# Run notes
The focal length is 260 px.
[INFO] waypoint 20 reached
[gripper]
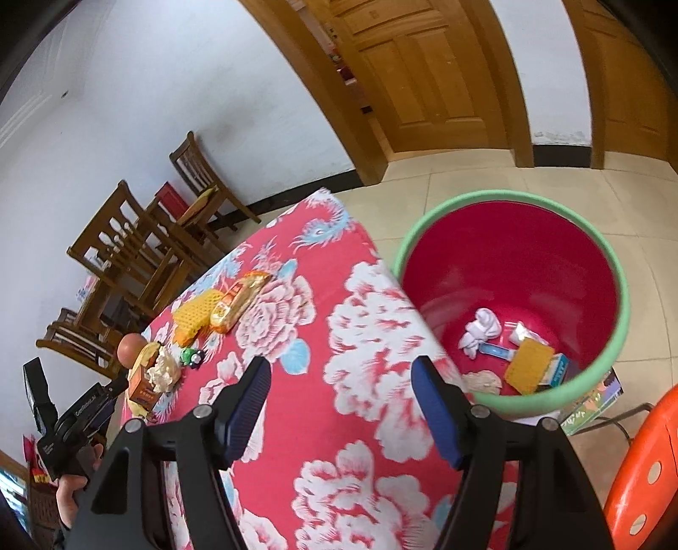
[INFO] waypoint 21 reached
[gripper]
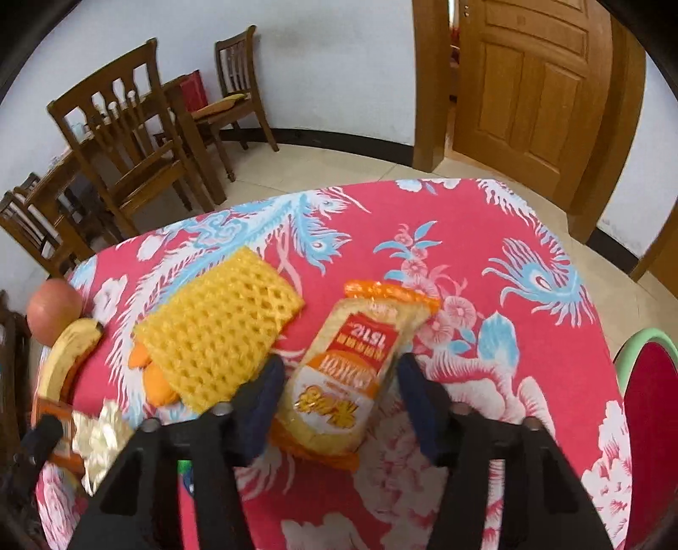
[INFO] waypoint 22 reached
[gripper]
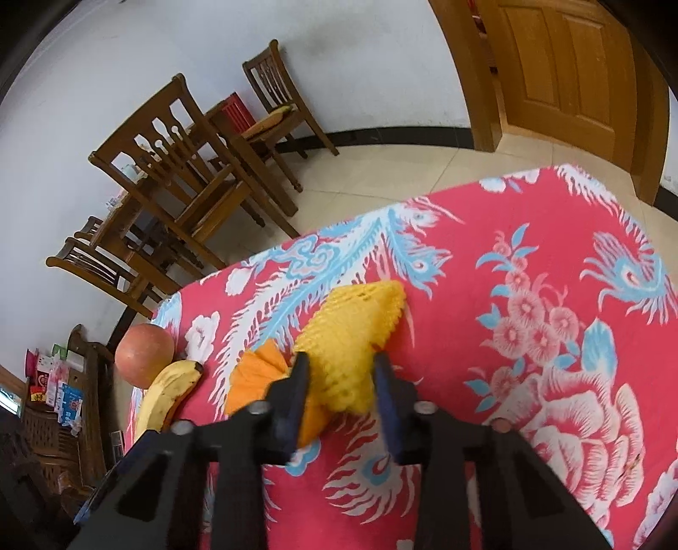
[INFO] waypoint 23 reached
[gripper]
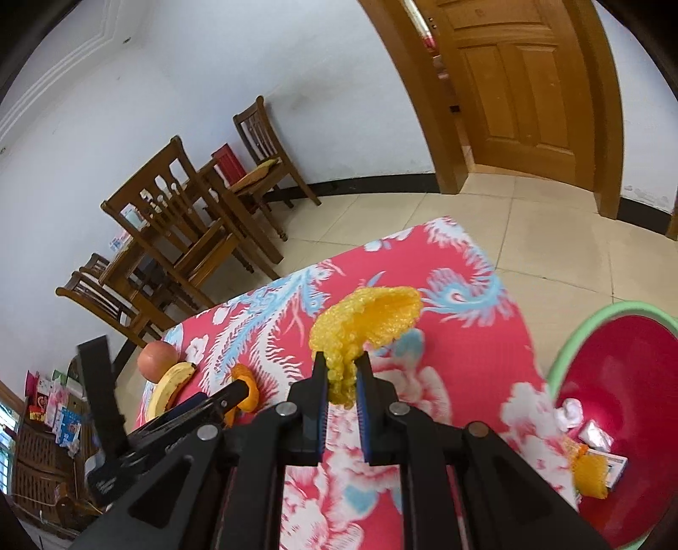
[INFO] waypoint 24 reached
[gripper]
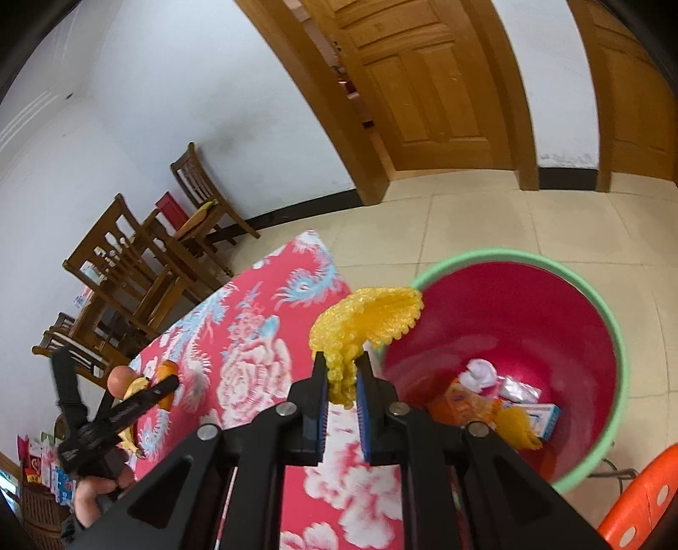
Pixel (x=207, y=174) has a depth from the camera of 4.9 feet.
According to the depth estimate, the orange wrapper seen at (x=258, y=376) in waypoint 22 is 0.5 feet from the camera.
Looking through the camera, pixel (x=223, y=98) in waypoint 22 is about 5.1 feet away.
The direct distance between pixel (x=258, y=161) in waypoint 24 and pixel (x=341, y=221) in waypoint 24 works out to 2.2 feet.
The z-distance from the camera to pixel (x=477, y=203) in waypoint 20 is 0.9 feet.
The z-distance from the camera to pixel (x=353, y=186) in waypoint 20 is 4.9 feet.
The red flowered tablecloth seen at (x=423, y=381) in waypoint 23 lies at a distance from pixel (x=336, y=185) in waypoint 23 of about 5.7 feet.
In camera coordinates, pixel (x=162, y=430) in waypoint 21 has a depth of 0.2 feet.
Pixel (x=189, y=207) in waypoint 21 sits 4.1 feet from the camera.
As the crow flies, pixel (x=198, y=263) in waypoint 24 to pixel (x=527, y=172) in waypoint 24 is 6.0 feet.
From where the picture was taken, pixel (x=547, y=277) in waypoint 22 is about 0.4 feet away.
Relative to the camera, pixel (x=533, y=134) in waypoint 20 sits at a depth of 2.5 feet.
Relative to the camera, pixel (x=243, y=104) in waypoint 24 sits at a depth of 3.6 feet.
